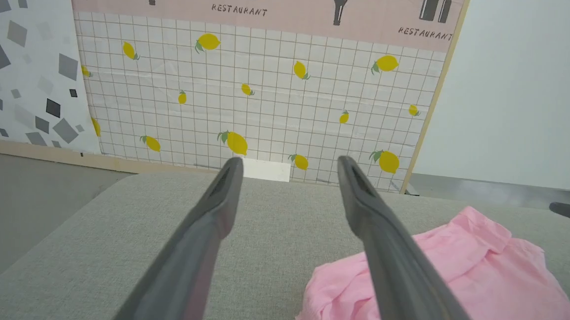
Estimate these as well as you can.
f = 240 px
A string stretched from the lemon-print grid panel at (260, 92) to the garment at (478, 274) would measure 74.4 centimeters.
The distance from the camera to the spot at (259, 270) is 26.7 centimeters.
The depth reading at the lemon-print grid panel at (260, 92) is 84.3 centimeters.
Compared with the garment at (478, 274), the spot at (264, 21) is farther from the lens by 47.2 centimeters.
